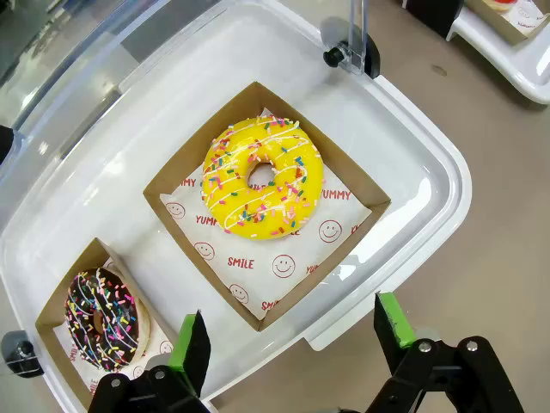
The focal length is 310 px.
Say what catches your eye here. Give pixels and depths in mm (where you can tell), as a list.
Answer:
- yellow sprinkled donut (262, 177)
- chocolate sprinkled donut (106, 320): 217 mm

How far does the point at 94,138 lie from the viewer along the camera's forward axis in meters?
0.29

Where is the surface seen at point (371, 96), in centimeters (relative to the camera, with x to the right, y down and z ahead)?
(7.7, -9.1, 22.9)

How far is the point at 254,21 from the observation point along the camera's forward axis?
264mm

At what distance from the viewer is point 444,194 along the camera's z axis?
0.21 meters

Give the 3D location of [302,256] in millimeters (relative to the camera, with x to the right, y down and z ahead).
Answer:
(21, 34, 232)

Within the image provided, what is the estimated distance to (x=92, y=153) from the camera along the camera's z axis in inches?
11.39

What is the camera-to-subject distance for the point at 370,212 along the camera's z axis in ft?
0.74

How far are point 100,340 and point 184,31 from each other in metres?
0.31

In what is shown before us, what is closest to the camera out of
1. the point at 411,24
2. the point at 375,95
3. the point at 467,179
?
the point at 467,179

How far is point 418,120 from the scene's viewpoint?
0.709 feet

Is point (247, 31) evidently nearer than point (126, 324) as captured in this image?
No

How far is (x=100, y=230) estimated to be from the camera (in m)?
0.27

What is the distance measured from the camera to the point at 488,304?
21.2cm

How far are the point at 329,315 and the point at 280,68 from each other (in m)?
0.21

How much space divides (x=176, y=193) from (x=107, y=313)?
116mm

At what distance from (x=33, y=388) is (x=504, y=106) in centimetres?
64.7

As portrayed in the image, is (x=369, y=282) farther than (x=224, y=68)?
No
